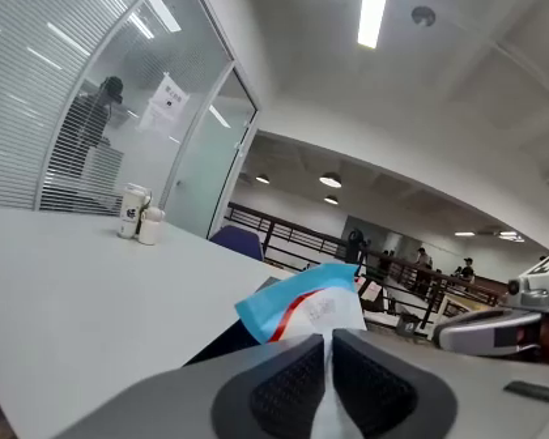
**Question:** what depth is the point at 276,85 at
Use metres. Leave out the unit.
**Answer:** 2.771

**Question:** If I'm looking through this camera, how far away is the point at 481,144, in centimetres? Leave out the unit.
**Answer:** 193.1

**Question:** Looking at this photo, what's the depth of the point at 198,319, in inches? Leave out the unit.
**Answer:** 14.8

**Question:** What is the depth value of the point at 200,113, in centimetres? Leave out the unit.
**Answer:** 179.7

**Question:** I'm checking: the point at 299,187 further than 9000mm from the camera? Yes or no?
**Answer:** No.

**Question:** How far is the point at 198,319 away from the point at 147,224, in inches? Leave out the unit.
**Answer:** 19.0

